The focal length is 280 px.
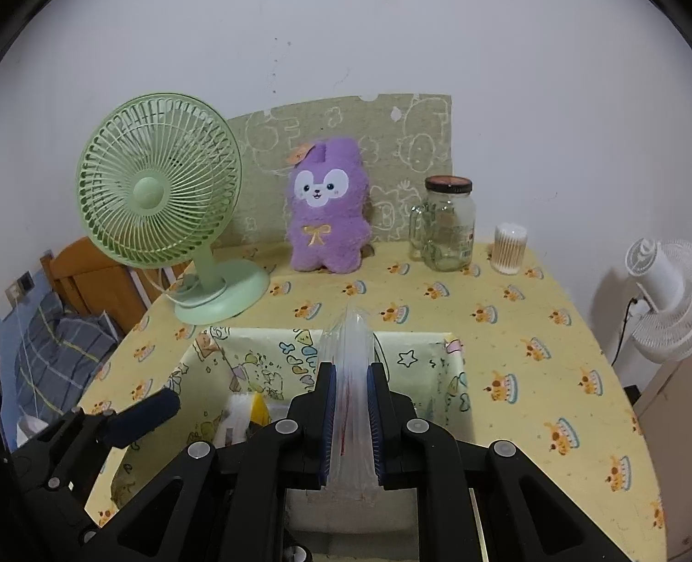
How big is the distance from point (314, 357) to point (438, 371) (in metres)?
0.09

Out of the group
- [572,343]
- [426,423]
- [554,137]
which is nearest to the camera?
[426,423]

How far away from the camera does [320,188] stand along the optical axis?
0.42m

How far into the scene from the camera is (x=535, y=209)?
0.46m

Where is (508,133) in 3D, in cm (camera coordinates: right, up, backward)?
(28.8, 27.0, -39.7)

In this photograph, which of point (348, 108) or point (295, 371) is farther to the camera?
point (348, 108)

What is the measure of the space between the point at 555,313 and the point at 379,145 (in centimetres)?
38.9

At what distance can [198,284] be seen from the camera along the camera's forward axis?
426 millimetres

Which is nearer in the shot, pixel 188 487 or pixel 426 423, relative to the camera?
pixel 188 487

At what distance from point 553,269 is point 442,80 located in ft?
1.50

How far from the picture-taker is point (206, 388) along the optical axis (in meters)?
0.19

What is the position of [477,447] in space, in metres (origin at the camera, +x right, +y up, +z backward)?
(0.040, -0.050, -0.068)

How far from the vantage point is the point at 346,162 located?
1.395 feet

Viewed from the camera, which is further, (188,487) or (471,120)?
(471,120)

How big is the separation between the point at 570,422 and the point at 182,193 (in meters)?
0.46

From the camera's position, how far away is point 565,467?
0.14 meters

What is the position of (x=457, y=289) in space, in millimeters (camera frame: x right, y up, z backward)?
(161, -11, -387)

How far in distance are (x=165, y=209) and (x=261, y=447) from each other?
0.29 m

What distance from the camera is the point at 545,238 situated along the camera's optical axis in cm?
48.3

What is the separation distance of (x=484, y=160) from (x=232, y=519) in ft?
1.80

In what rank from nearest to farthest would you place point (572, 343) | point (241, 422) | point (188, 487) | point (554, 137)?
point (188, 487) < point (241, 422) < point (572, 343) < point (554, 137)

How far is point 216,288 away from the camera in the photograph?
1.366 feet

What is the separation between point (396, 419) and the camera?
8.1 cm
